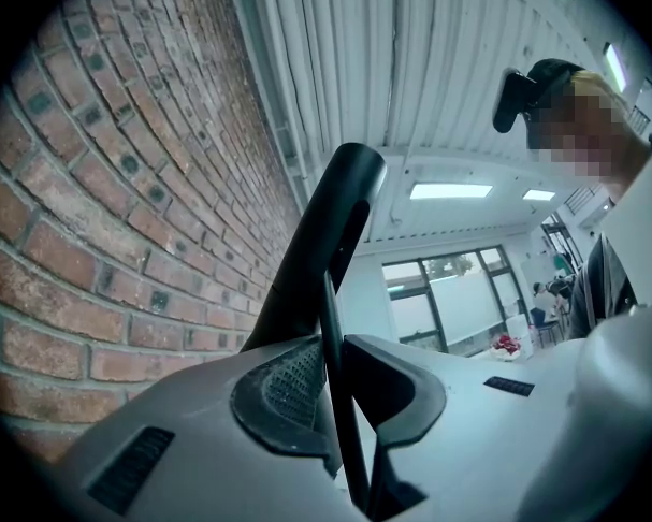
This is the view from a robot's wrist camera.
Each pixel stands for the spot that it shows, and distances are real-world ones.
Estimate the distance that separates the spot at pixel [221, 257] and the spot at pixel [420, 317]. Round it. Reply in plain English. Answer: roughly 318 centimeters
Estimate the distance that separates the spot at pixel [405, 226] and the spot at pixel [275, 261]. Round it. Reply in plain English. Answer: roughly 255 centimeters
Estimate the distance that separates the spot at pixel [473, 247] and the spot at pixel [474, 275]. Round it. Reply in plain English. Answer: roughly 67 centimeters
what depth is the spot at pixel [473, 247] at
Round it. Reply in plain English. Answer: The camera is 297 centimeters from the spot at pixel [473, 247].
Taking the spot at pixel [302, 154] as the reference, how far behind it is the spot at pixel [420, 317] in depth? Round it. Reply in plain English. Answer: I'd say 158 centimeters.
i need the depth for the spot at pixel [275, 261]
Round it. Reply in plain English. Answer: The depth is 83 centimeters.
